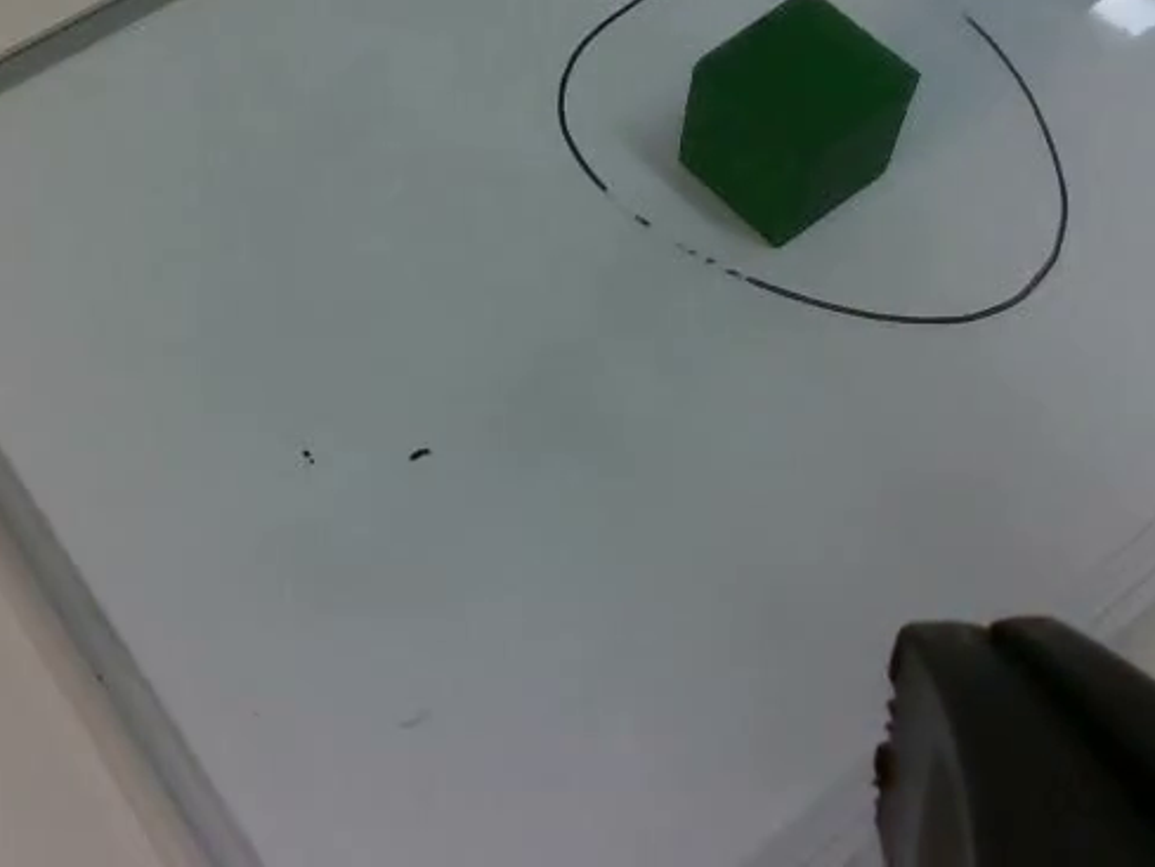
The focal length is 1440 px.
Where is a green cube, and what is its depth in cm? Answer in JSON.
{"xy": [799, 100], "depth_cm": 44.3}
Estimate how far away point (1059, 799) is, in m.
0.089
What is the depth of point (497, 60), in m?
0.530
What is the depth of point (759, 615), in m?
0.414
